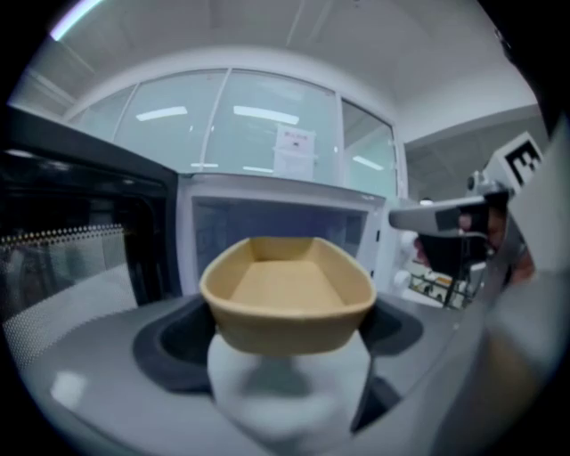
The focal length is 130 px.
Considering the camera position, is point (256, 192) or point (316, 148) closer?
point (256, 192)

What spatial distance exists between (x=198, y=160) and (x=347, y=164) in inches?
48.35

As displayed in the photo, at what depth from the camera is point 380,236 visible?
0.710 ft

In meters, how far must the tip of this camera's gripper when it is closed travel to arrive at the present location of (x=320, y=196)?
0.129

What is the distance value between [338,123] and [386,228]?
1.295m

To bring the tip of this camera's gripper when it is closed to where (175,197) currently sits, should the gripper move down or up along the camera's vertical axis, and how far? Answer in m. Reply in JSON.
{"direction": "up", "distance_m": 0.090}

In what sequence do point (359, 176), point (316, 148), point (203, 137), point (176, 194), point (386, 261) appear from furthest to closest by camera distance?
point (359, 176) > point (316, 148) > point (203, 137) > point (386, 261) > point (176, 194)

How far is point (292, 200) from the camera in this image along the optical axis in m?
0.176

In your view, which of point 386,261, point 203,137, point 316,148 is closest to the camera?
point 386,261

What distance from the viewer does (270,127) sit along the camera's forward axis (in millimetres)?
873

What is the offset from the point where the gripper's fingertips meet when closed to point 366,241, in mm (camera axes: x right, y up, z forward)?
(135, 31, 108)

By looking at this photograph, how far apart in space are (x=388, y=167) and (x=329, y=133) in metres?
0.870

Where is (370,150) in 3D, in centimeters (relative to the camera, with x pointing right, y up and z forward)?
(89.4, 84.1, 117.1)

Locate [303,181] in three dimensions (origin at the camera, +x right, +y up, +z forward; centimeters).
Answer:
(2.3, 6.4, 17.3)

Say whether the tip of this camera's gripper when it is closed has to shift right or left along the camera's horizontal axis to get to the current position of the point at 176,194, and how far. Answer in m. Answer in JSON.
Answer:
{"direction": "left", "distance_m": 0.137}

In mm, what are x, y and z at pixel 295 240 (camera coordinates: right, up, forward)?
(14, -16, 192)

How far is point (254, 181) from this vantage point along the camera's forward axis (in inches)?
6.36

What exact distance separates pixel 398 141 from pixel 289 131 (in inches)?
58.65

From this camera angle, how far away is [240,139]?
831 mm

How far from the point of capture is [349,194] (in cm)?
19.0

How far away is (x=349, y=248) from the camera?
25.3 centimetres

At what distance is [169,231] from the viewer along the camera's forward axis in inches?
4.91

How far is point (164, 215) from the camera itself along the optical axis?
115 mm

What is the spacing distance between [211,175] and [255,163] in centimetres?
83.3

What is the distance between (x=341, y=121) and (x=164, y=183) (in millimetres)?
1463

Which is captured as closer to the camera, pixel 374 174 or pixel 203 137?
pixel 203 137

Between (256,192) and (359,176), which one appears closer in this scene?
(256,192)
